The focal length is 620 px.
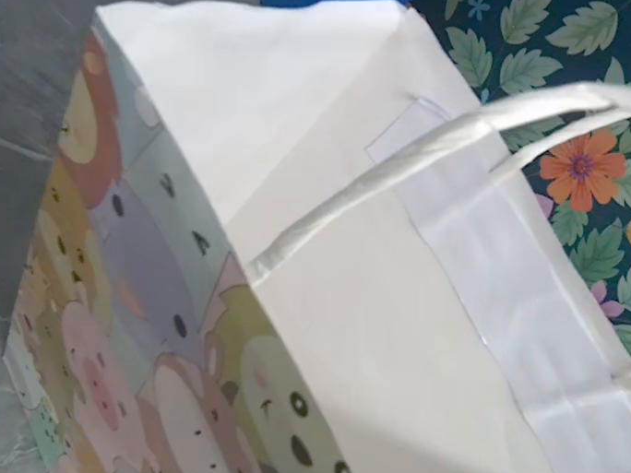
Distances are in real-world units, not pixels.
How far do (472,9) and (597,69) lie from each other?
164 mm

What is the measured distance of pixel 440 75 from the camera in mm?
213

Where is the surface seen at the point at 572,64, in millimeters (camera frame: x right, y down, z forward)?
(261, -164, 650)

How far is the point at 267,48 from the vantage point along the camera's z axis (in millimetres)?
177

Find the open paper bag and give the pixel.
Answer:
[403, 372]

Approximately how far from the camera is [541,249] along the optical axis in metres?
0.208

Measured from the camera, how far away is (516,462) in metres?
0.211

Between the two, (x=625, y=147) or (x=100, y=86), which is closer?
(x=100, y=86)

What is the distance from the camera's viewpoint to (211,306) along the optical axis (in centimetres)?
14.9

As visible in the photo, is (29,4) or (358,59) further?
(29,4)

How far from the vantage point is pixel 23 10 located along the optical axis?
45.4 cm

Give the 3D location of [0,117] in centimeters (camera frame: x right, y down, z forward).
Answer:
(-21.2, -7.4, 41.0)

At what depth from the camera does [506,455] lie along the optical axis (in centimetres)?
21.0

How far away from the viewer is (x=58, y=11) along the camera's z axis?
46.9cm

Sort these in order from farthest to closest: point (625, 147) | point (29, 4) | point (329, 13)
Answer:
point (625, 147) > point (29, 4) > point (329, 13)

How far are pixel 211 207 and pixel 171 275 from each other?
3.1 cm

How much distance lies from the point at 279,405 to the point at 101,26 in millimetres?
94

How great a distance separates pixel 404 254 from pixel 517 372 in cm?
5.5
